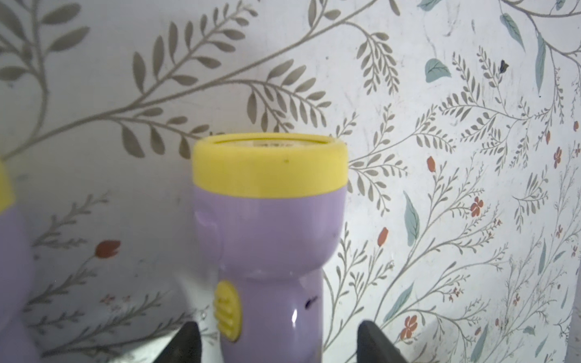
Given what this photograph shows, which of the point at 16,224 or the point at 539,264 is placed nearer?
the point at 16,224

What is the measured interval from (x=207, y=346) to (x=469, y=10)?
0.659 ft

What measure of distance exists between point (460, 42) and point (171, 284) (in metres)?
0.179

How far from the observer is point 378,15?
0.122 metres

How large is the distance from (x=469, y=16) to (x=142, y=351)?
8.34 inches

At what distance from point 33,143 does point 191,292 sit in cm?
6.2

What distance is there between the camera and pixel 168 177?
8.9 centimetres

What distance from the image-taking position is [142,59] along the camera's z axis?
82 mm

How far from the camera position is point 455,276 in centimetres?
18.3

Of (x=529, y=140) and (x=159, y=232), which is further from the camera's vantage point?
(x=529, y=140)

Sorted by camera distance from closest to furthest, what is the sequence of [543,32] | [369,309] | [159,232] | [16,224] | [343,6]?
[16,224], [159,232], [343,6], [369,309], [543,32]

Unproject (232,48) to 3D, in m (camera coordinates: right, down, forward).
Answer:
(-0.020, -0.043, 0.094)

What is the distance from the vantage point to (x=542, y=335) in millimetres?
273

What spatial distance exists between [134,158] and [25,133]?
26 mm

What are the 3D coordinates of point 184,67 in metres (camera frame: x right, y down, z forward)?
(-0.034, -0.035, 0.088)

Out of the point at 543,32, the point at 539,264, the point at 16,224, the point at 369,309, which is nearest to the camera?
the point at 16,224

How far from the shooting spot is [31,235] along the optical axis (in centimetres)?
7.4

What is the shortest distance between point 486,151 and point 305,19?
5.79 inches

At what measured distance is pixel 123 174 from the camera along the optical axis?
8.3cm

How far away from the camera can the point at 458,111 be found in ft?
0.524

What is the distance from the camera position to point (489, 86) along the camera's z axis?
0.561ft

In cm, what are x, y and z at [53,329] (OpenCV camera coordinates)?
(-6.9, 4.1, 7.8)

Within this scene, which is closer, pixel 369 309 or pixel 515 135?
pixel 369 309
